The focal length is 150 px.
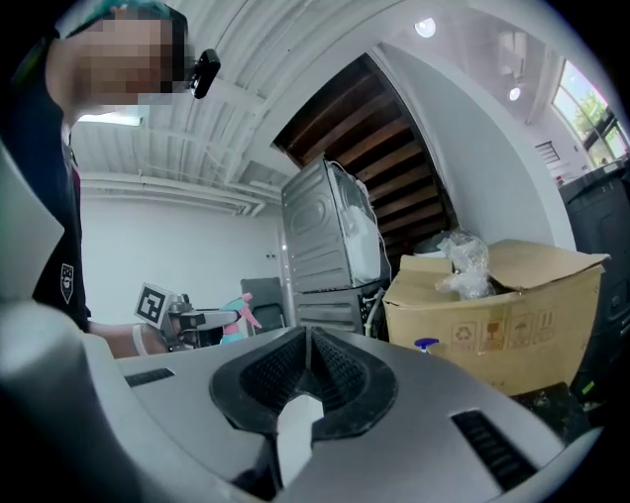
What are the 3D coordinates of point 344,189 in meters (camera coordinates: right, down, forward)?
(0.183, -0.389, 0.891)

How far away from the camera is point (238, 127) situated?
3.997ft

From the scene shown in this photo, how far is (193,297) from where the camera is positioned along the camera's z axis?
5.117 feet

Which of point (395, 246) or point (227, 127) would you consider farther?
point (395, 246)

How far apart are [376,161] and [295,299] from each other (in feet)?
5.27

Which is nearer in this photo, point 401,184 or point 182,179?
point 401,184

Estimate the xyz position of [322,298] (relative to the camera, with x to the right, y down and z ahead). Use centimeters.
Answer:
(4.2, 26.9, 83.4)

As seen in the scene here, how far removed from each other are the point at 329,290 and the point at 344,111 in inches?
63.02

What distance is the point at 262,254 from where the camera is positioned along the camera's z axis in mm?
2430

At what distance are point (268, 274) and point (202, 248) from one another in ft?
3.56

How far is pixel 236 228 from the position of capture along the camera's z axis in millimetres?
2228

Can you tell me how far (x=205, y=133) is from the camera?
3.777ft

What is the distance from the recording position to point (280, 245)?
8.961 feet

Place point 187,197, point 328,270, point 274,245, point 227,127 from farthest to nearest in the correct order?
point 274,245
point 187,197
point 227,127
point 328,270

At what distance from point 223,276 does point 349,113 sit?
2464 millimetres

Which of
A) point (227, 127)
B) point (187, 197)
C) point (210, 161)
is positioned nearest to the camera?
point (227, 127)

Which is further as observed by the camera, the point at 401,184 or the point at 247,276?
the point at 247,276

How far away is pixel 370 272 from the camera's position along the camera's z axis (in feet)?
2.52

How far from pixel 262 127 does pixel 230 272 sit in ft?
6.06

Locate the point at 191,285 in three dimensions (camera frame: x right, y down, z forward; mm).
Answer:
(-1581, 441, 1586)

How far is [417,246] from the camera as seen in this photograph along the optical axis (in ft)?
3.60

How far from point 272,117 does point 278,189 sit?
1.02 m

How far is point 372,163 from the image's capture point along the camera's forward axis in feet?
4.84
